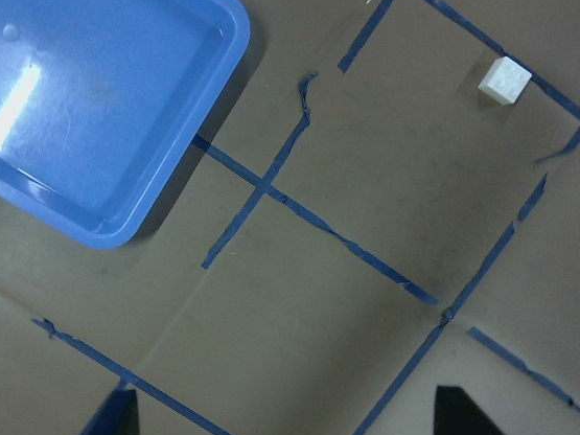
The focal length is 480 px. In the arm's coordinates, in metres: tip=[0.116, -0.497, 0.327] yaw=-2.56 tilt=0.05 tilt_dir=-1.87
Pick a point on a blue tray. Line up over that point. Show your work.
Blue tray: at (65, 88)
Where the gripper would land: (249, 260)
Offset right in the image ≈ -0.173 m
Offset up in the image ≈ 0.170 m
Image right, in the arm's axes = (cos(yaw), sin(yaw)) = (cos(-2.56), sin(-2.56)) = (-0.836, -0.549)
Image up, in the arm's axes = (-sin(yaw), cos(yaw)) = (0.549, -0.836)
Move = offset right × image right + offset up × image up = -0.173 × (-0.836, -0.549) + 0.170 × (0.549, -0.836) = (0.238, -0.047) m
Target = tip + move = (0.116, -0.497) + (0.238, -0.047) = (0.354, -0.544) m
Distance to move = √(0.238² + (-0.047)²) = 0.243 m
Lined up already (within 0.02 m)? 0.243 ≥ 0.02, so no
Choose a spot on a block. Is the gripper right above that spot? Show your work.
Block: at (507, 77)
Where the gripper would land: (249, 260)
Offset right in the image ≈ 0.248 m
Offset up in the image ≈ 0.175 m
Image right, in the arm's axes = (cos(yaw), sin(yaw)) = (cos(-2.56), sin(-2.56)) = (-0.836, -0.549)
Image up, in the arm's axes = (-sin(yaw), cos(yaw)) = (0.549, -0.836)
Move = offset right × image right + offset up × image up = 0.248 × (-0.836, -0.549) + 0.175 × (0.549, -0.836) = (-0.111, -0.282) m
Target = tip + move = (0.116, -0.497) + (-0.111, -0.282) = (0.005, -0.779) m
Distance to move = √((-0.111)² + (-0.282)²) = 0.303 m
Lined up (within 0.02 m)? 0.303 ≥ 0.02, so no
